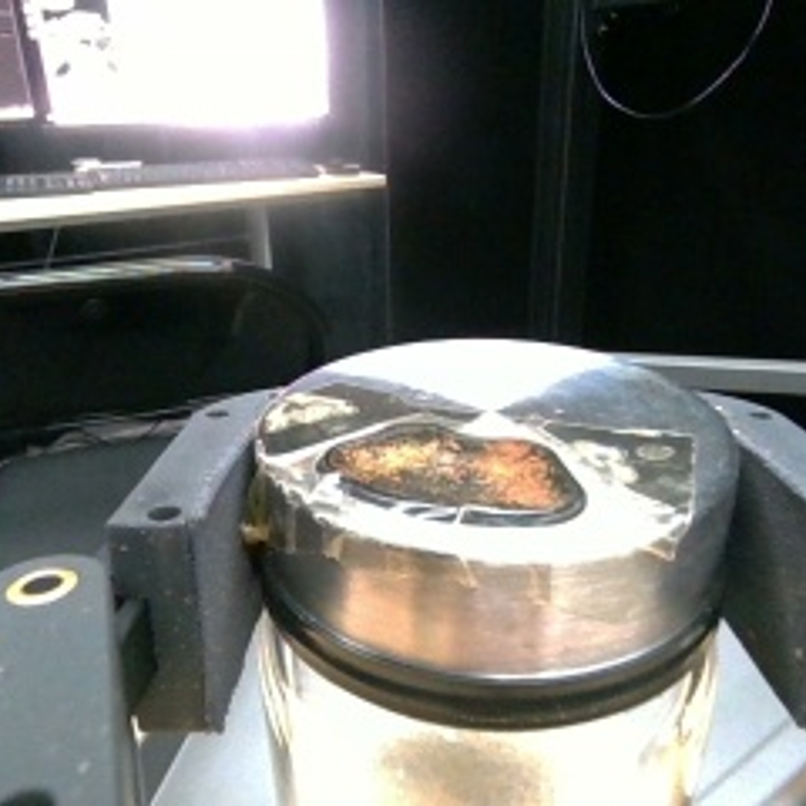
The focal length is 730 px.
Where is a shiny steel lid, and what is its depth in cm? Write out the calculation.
Position in the image: (491, 488)
Opposite edges: (256, 490), (724, 529)
Size in pixels = sqrt((724 - 256)**2 + (529 - 490)**2) = 470 px
Actual size ~ 4.8 cm
Distance from the camera = focal length * actual size / size in pixels = 730 * 4.8 / 470 = 7.5 cm
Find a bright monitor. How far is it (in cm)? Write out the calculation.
Position in the image: (162, 62)
Opposite edges: (41, 65), (327, 65)
Size in pixels = 327 - 41 = 286 px
Actual size ~ 71.9 cm
Distance from the camera = focal length * actual size / size in pixels = 730 * 71.9 / 286 = 183.5 cm
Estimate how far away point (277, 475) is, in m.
0.076
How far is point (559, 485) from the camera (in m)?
0.073
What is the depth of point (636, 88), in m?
1.140
